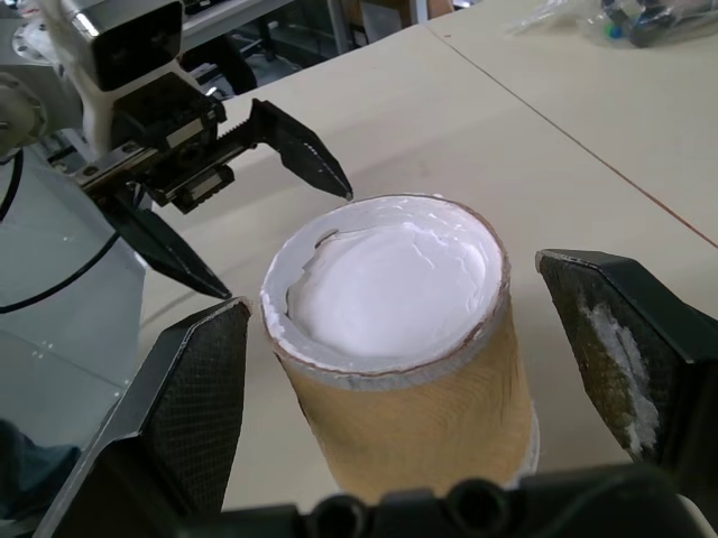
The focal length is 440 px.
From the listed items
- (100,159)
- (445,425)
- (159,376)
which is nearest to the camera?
(159,376)

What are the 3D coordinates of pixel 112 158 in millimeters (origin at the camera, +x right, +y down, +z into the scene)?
(-102, -47, 186)

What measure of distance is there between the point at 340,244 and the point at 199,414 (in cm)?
4.9

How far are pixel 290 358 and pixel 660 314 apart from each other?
0.201 feet

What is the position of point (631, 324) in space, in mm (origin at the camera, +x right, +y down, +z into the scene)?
(42, 8, 66)

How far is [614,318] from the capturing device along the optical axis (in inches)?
2.77

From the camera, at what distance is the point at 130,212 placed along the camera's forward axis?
0.18 metres

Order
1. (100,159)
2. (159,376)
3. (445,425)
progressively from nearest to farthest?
(159,376)
(445,425)
(100,159)

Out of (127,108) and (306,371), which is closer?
(306,371)

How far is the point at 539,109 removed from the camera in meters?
0.40

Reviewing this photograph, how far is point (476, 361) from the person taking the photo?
8.0cm

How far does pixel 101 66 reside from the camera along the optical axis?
165 mm

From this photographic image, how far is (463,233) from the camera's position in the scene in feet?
0.32

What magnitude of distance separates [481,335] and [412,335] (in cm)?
1.3

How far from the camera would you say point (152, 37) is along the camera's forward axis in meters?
0.17

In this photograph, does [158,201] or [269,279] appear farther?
[158,201]

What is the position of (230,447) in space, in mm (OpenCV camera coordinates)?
(-24, 35, 85)

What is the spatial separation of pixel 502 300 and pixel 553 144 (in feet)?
1.06

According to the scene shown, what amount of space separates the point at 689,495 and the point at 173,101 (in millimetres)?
219

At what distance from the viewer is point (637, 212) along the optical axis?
27.5cm

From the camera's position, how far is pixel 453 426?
0.290 ft

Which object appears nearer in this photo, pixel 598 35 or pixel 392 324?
pixel 392 324

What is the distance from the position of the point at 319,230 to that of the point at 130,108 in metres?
0.14
